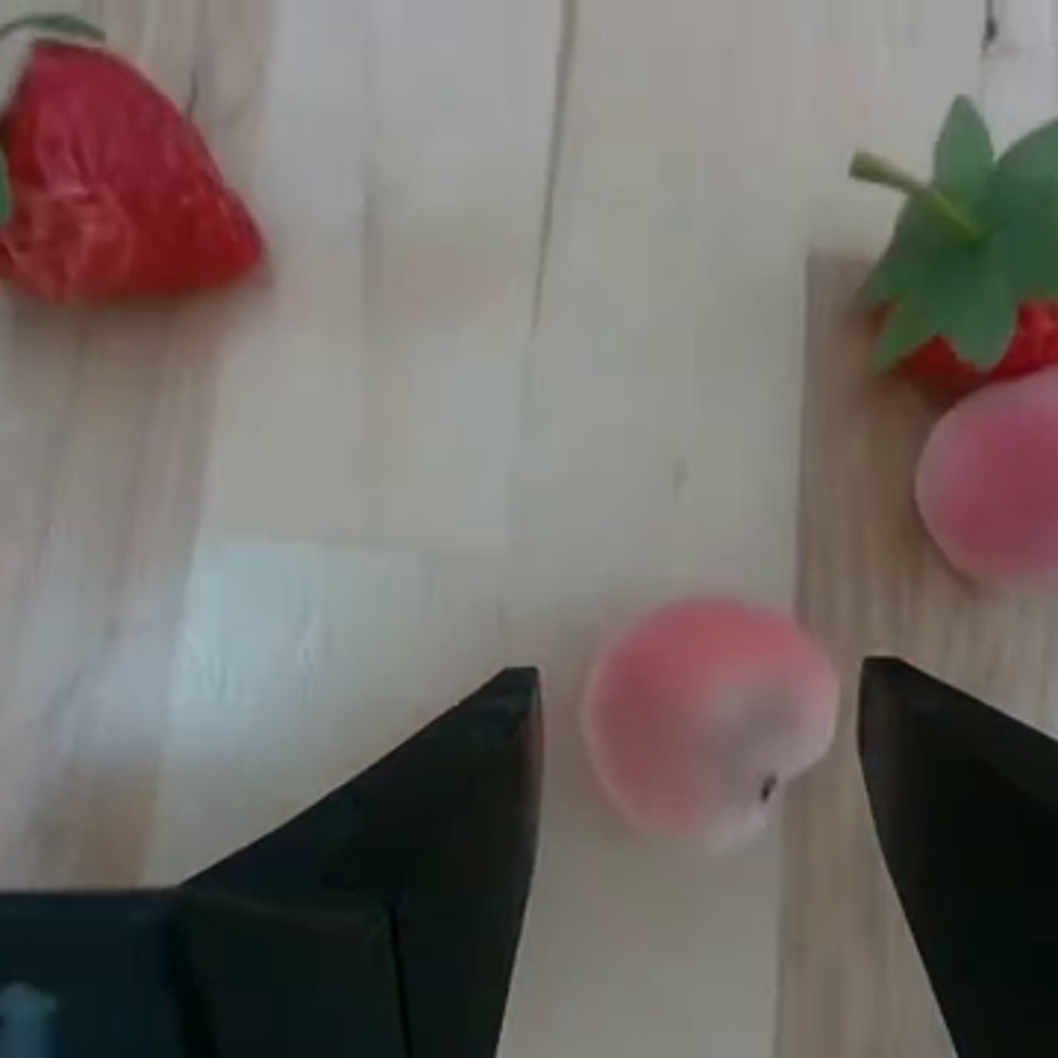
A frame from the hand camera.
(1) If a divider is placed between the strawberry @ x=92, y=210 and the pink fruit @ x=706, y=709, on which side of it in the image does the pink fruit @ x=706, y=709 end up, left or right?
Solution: right
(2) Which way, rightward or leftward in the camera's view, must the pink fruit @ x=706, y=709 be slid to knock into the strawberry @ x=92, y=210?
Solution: leftward
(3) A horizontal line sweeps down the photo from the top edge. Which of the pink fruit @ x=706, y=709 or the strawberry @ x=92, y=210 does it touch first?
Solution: the strawberry
